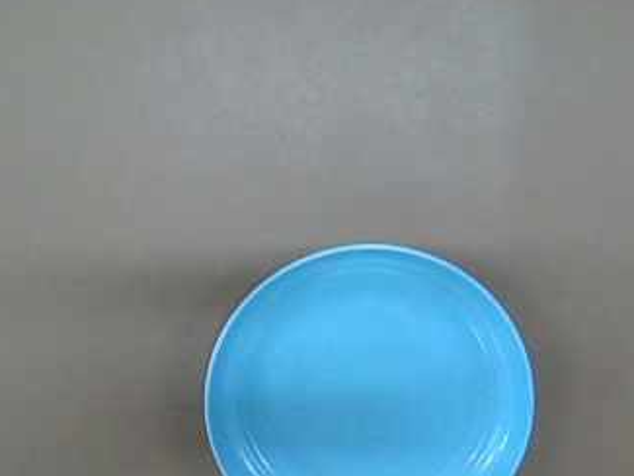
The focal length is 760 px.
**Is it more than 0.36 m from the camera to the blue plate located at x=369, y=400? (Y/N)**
Y

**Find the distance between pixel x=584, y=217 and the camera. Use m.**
about 0.462 m

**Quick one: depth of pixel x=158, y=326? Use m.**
about 0.469 m

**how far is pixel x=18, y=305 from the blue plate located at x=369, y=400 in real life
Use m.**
about 0.227 m

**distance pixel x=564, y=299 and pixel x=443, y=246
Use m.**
about 0.083 m

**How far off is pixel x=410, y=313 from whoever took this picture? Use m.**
about 0.462 m

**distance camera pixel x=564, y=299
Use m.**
about 0.467 m

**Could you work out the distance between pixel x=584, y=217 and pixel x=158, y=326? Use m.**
about 0.270 m

